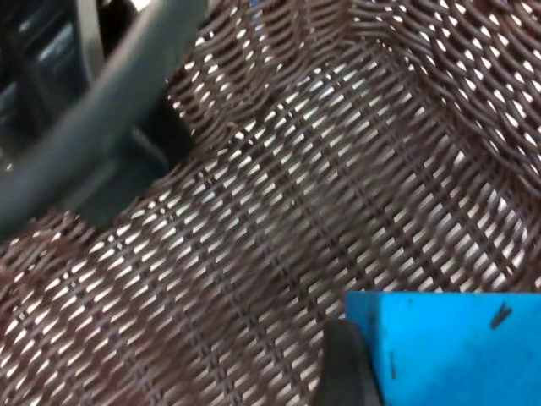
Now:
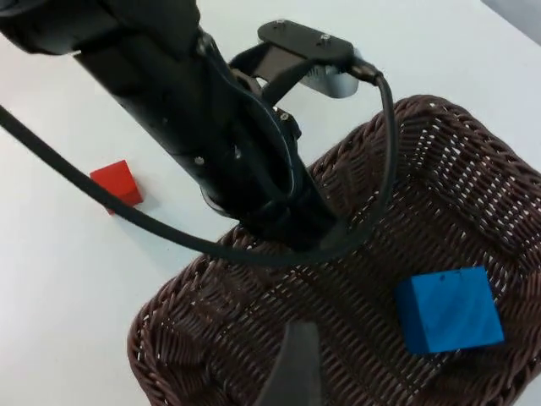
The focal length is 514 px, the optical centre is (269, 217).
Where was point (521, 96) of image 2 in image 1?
out of view
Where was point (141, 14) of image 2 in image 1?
moved
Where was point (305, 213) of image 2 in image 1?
moved
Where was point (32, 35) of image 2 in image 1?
moved
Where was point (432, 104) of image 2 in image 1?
out of view
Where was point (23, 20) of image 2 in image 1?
moved
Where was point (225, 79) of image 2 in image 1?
moved
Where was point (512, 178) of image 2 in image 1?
out of view
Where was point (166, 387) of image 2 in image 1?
out of view
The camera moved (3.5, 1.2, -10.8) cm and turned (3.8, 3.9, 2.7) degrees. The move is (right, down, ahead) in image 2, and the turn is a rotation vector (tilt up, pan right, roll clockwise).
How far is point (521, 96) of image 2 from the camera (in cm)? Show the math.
Same point in image 1: out of view, so can't triangulate
Estimated depth ≈ 48.7 cm
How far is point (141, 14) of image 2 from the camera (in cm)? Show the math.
Same point in image 1: it moved, so can't triangulate
Estimated depth ≈ 19.6 cm
